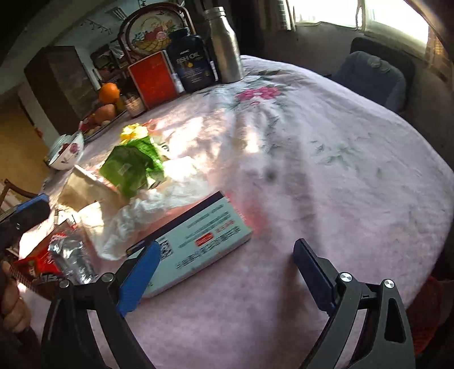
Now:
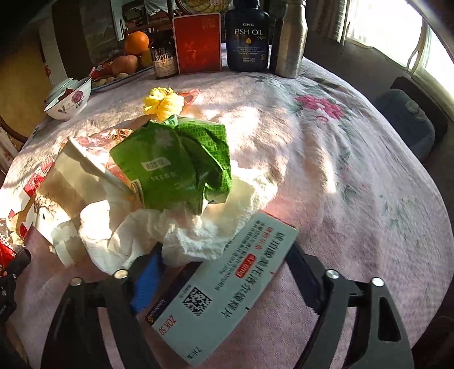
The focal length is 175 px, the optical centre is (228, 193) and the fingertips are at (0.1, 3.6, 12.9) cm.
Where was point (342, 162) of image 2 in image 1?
[270, 129]
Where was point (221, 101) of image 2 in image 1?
[176, 121]
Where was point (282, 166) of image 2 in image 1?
[215, 149]
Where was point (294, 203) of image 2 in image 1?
[221, 169]
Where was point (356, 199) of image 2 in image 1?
[280, 151]
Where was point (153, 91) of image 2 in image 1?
[124, 129]
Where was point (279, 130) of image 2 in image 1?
[215, 125]
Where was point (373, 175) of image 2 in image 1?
[304, 128]
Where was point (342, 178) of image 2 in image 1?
[269, 141]
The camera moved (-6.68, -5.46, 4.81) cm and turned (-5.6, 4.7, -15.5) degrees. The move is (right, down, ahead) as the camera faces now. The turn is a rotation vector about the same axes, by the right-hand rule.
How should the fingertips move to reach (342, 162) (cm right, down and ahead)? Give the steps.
Same point in image 1: (270, 129)
Lens distortion: too large to triangulate
Depth ≈ 16.1 cm
Right of the camera ≈ 12.7 cm
Down from the camera ≈ -3.4 cm
Offset = (right, down, depth) - fingertips = (12.7, -3.4, 16.1) - (0.1, 3.6, 12.9) = (12.6, -7.0, 3.2) cm
Between the fingers? no
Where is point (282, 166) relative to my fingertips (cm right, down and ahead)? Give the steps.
Same point in image 1: (215, 149)
Lens distortion: small
Corrected for the turn = (215, 149) rotated by (5.6, -4.7, 15.5) degrees = (215, 126)
Shift in x = 215 - 282 = -67 px
Pixels from centre = 215 - 228 = -13 px
Depth = (focal length * move right - pixels from centre * move ahead) / shift = (175 * (-6.68) - (-13) * 4.81) / (-67) = (-1169 - (-62.53)) / (-67) = -1106.47 / (-67) = 16.5 cm
Right of the camera ≈ 5.3 cm
Down from the camera ≈ -2.7 cm
Offset = (right, down, depth) - fingertips = (5.3, -2.7, 16.5) - (0.1, 3.6, 12.9) = (5.2, -6.3, 3.6) cm
Between the fingers? no
